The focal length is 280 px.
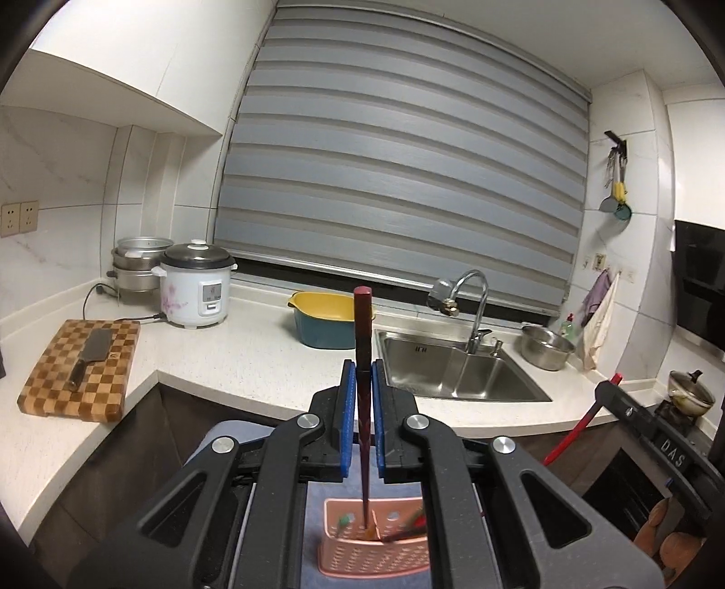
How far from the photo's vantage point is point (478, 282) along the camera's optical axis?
1.128m

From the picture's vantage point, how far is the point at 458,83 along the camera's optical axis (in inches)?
35.04

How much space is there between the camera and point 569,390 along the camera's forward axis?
781 millimetres

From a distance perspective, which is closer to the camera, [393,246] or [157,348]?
[157,348]

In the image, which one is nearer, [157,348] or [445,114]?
[157,348]

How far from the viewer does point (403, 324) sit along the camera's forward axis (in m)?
1.108

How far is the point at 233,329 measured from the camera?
31.95 inches

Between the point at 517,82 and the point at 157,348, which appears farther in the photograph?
the point at 517,82

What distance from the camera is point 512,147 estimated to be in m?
0.971

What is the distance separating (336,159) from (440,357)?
876 millimetres

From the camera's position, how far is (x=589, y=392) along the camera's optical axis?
30.37 inches

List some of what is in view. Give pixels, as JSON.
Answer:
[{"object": "pink holder", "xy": [376, 545]}]

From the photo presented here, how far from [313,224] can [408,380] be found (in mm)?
714

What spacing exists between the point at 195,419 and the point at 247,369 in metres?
0.199

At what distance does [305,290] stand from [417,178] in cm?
63.1

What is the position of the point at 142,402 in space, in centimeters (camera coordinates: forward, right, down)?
(45.4, -50.6, 24.7)

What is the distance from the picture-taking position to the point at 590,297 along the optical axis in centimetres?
93.3

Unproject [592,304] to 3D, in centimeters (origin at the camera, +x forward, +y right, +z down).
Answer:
(90.9, 99.2, 4.3)
